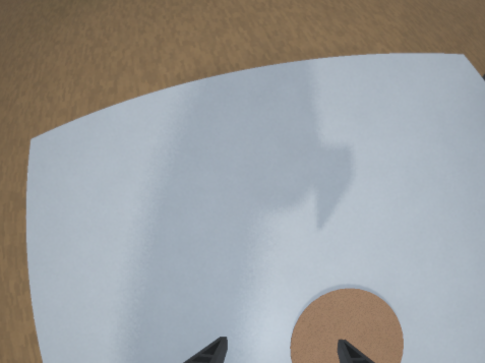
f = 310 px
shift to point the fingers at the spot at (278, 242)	Left: 0.5 cm and up: 3.5 cm
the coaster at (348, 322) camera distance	24.3 cm
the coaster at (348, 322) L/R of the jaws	Right
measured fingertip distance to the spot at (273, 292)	9.6 cm
